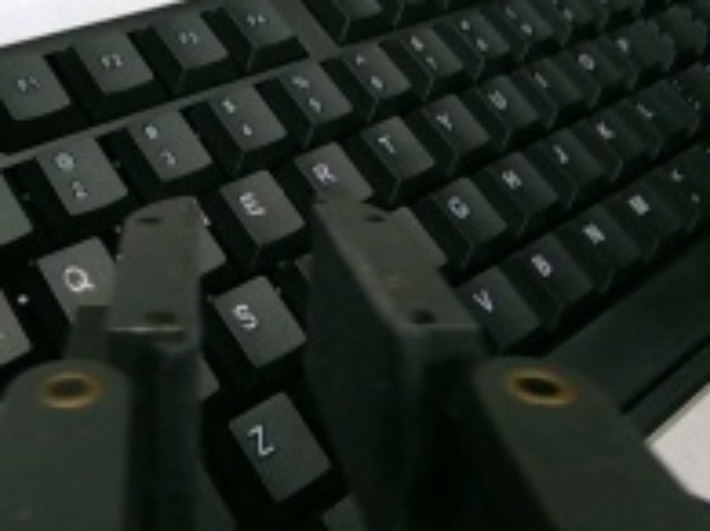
[INFO] depth to pixel (x=227, y=503): 12.1 centimeters
[INFO] farther object (pixel (x=143, y=274) | pixel (x=100, y=154)): Pixel (x=100, y=154)
[INFO] depth to pixel (x=293, y=470): 12.8 centimeters
[INFO] d(pixel (x=143, y=274), pixel (x=489, y=118)): 12.6 centimeters
[INFO] camera-to-pixel (x=52, y=354) distance: 12.3 centimeters
[INFO] pixel (x=96, y=165) depth (from camera): 13.7 centimeters
[INFO] camera range to pixel (x=489, y=118): 19.2 centimeters
[INFO] true distance pixel (x=227, y=503) to pixel (x=52, y=354): 3.6 centimeters
